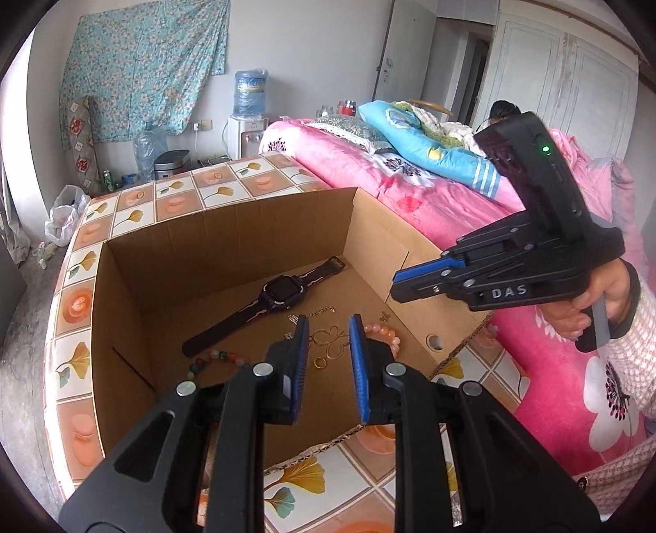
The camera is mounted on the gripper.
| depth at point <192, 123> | 1.545 metres. |
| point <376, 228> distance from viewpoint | 0.298 metres. |
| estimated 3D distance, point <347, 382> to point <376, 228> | 0.179 metres. |
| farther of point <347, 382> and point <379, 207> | Point <379, 207>. |
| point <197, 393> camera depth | 0.064 metres. |
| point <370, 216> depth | 0.300 metres. |
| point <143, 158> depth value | 1.328 metres. |
